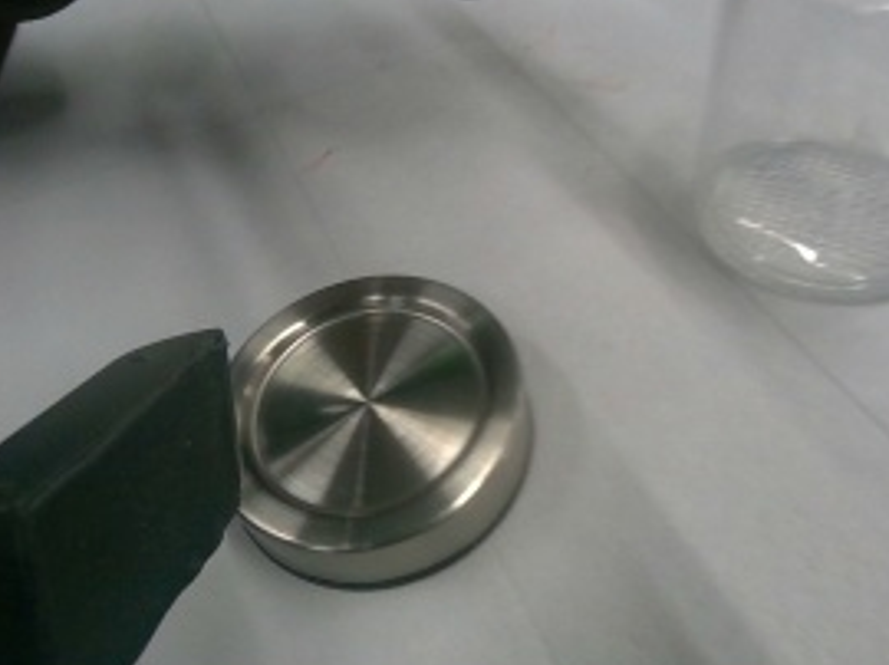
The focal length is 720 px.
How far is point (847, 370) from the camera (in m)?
0.177
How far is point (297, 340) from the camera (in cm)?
17.3
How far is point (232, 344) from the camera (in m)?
0.197
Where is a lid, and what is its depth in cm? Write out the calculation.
Position in the image: (373, 419)
Edges: (383, 278), (383, 584)
Size in the image = 584 - 278 = 306 px
Actual size ≈ 7.3 cm
Depth = focal length * actual size / size in the image = 720 * 7.3 / 306 = 17.2 cm
